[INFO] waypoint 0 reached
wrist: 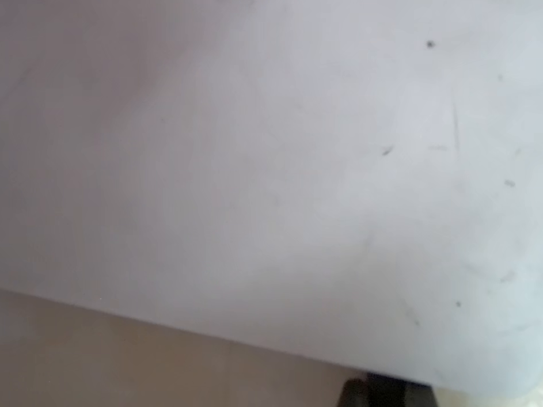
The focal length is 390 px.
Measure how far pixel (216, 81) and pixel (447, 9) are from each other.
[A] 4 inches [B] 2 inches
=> [B] 2 inches
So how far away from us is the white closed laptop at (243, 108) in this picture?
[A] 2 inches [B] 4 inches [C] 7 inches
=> [B] 4 inches
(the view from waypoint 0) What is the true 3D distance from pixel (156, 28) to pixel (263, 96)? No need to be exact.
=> 1 inch
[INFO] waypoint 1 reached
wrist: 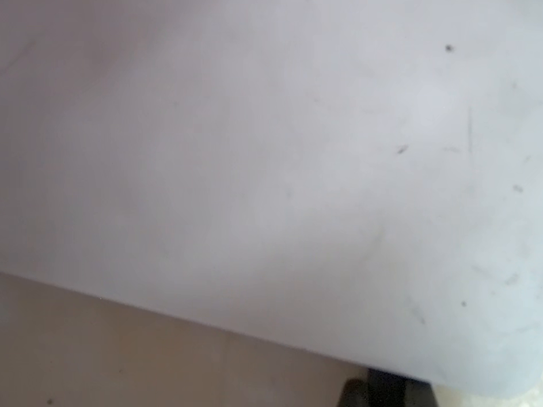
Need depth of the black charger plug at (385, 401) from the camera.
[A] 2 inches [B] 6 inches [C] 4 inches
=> [C] 4 inches
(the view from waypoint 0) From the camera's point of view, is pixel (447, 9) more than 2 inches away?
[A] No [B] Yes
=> [B] Yes
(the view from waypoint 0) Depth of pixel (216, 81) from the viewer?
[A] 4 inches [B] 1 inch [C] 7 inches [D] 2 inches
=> [A] 4 inches
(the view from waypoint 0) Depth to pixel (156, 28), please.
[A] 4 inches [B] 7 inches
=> [A] 4 inches
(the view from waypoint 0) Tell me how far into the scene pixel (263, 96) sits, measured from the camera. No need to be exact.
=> 3 inches
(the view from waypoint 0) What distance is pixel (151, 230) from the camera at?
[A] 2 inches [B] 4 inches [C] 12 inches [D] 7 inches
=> [B] 4 inches
